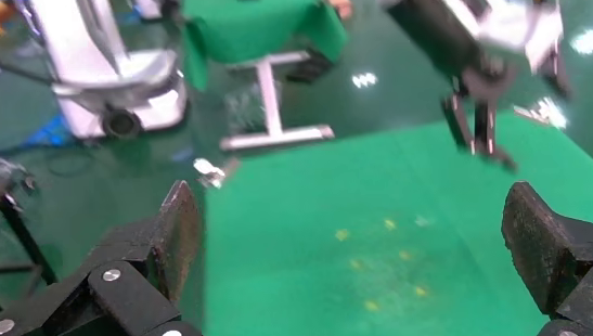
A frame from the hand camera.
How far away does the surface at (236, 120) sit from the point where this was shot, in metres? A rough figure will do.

Roughly 2.38 m from the viewpoint.

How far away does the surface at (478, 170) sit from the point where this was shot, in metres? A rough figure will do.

Roughly 0.74 m from the viewpoint.

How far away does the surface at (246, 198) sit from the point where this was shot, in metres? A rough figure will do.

Roughly 0.74 m from the viewpoint.

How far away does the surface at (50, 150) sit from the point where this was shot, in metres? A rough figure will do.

Roughly 2.37 m from the viewpoint.

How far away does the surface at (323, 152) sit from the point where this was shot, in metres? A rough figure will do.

Roughly 0.82 m from the viewpoint.

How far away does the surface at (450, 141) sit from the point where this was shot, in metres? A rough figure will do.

Roughly 0.82 m from the viewpoint.

